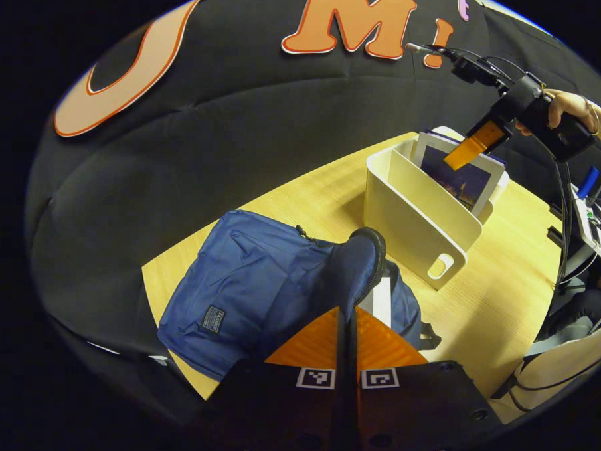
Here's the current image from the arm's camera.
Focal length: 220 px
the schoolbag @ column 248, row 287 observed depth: 31.2 centimetres
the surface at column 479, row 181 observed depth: 22.7 centimetres
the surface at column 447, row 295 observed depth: 28.5 centimetres
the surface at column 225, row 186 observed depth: 43.5 centimetres
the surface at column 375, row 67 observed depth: 35.7 centimetres
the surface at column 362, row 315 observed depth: 11.6 centimetres
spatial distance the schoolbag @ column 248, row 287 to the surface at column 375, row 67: 60.3 centimetres
